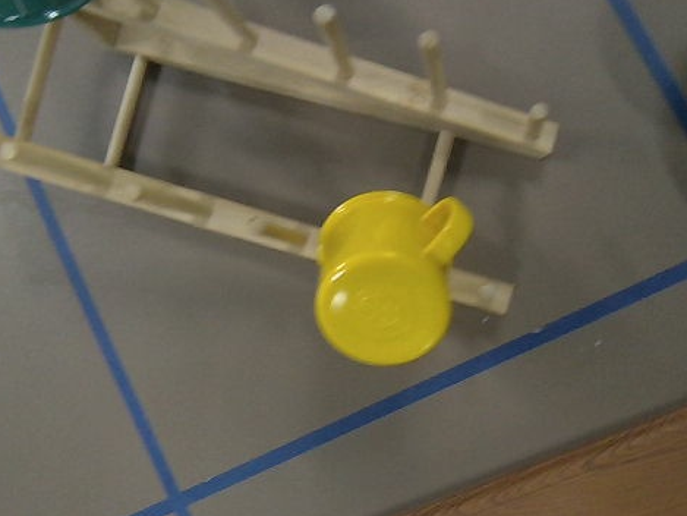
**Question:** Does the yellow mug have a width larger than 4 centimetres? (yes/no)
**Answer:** yes

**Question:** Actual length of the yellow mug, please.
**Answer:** 9.4 centimetres

